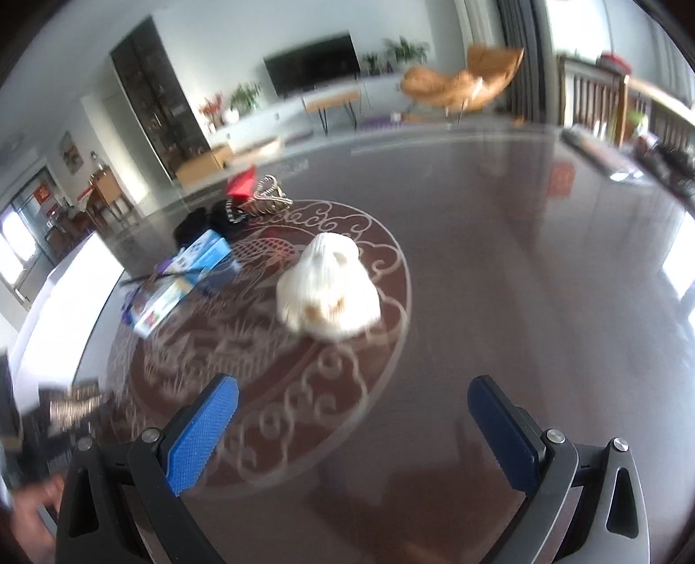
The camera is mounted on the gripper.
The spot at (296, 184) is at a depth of 15 inches.
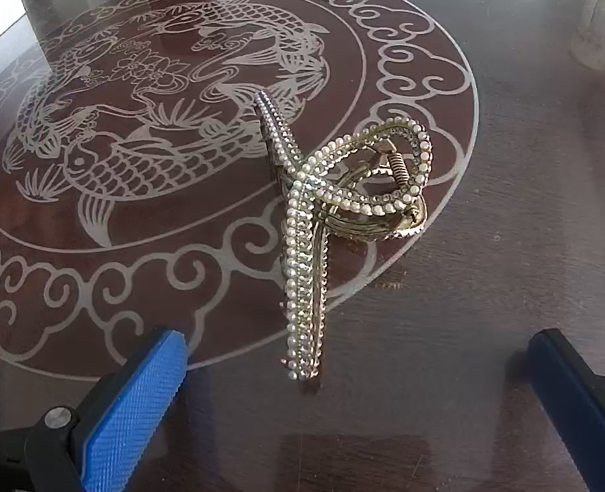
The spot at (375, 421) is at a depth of 4 inches.
